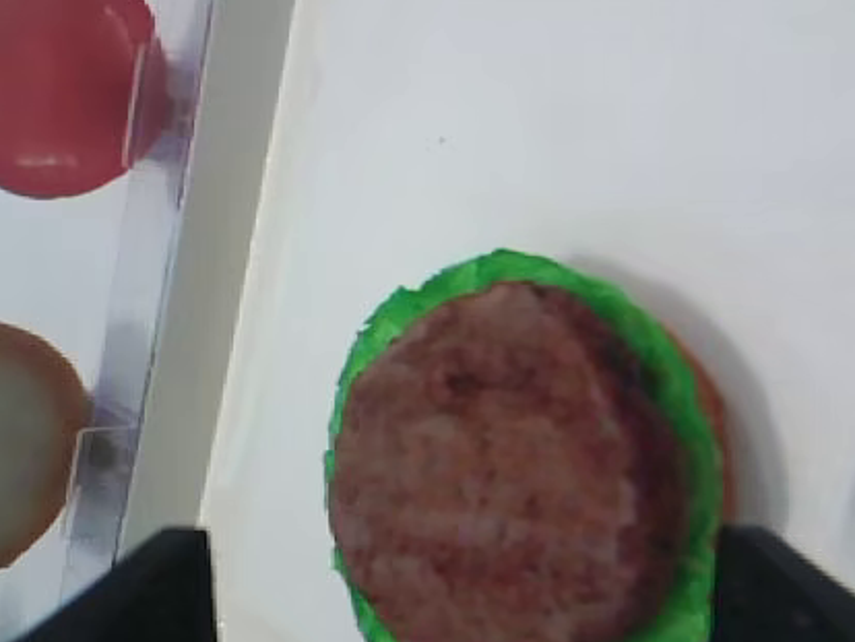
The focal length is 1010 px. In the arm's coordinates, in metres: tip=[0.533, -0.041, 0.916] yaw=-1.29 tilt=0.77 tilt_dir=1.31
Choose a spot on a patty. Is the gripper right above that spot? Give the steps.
Patty: pixel (511, 510)
Going straight down, the gripper lands at: (832, 499)
Gap right in the image ≈ -0.051 m
Gap up in the image ≈ -0.002 m
Image right, in the arm's axes = (cos(yaw), sin(yaw)) = (cos(-1.29), sin(-1.29)) = (0.277, -0.961)
Image up, in the arm's axes = (-sin(yaw), cos(yaw)) = (0.961, 0.277)
Move = gap right × image right + gap up × image up = -0.051 × (0.277, -0.961) + (-0.002) × (0.961, 0.277) = (-0.016, 0.048) m
Goal = tip + move = (0.533, -0.041) + (-0.016, 0.048) = (0.517, 0.007) m
Length of the move = √((-0.016)² + 0.048²) = 0.051 m
Lined up (within 0.02 m)? 0.051 ≥ 0.02, so no
